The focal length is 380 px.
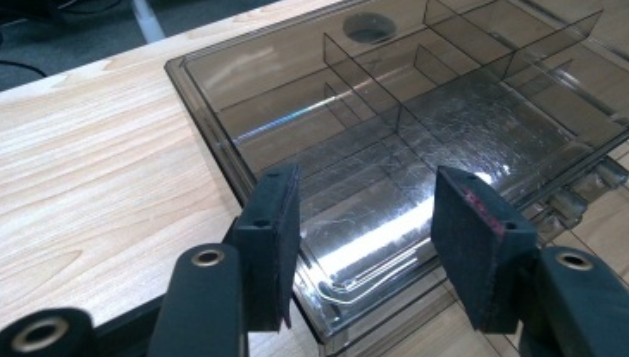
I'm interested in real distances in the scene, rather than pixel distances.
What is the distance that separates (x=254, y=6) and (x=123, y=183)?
4.811ft

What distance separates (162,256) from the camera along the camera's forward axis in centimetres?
22.0

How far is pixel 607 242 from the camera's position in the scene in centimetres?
21.6

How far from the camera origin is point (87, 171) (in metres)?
0.26

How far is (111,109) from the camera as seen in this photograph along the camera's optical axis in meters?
0.29

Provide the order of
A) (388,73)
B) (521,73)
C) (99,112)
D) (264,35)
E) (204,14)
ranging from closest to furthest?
(264,35), (521,73), (388,73), (99,112), (204,14)

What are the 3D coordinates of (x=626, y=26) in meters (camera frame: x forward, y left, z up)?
(0.194, -0.170, 0.083)

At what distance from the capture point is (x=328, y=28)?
0.19 meters

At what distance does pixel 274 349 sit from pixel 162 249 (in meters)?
0.09

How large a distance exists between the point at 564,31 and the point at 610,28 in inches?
1.24

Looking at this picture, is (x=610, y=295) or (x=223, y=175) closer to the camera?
(x=610, y=295)

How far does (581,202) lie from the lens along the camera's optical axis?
12.9 cm

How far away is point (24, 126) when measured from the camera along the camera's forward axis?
0.28 meters

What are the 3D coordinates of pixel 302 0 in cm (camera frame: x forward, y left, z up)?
(37.2, 1.2, 17.7)

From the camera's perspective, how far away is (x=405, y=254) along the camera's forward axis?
10.3cm

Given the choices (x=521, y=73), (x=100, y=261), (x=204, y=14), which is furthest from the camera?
(x=204, y=14)

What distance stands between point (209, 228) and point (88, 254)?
0.07 meters

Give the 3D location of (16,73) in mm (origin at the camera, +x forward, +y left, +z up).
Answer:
(1305, 1010, 357)

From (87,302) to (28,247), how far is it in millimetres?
56

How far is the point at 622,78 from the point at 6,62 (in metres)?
1.71

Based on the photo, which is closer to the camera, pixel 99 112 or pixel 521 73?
pixel 521 73

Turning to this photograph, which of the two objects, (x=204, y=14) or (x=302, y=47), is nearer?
(x=302, y=47)

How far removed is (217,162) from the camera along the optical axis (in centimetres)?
12.9
